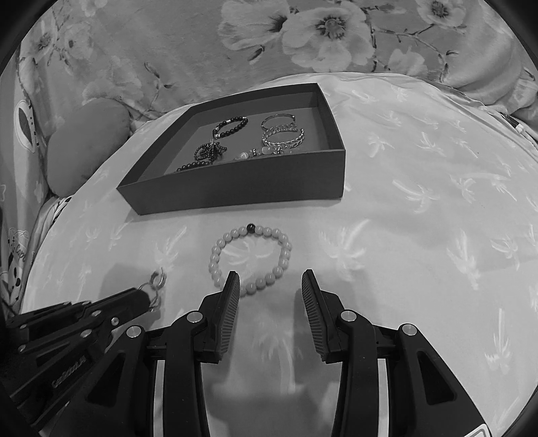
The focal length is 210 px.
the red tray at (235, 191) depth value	18.1 centimeters.
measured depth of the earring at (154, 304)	14.6 centimeters.
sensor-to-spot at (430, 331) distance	9.3 centimeters.
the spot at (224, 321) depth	8.2 centimeters.
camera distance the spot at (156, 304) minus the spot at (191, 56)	-22.5 centimeters.
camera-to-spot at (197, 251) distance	17.6 centimeters.
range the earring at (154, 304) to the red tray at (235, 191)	12.1 centimeters.
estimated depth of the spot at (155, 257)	18.2 centimeters.
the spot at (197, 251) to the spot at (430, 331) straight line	19.5 centimeters.
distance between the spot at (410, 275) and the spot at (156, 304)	19.8 centimeters.
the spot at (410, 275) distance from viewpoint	12.1 centimeters.
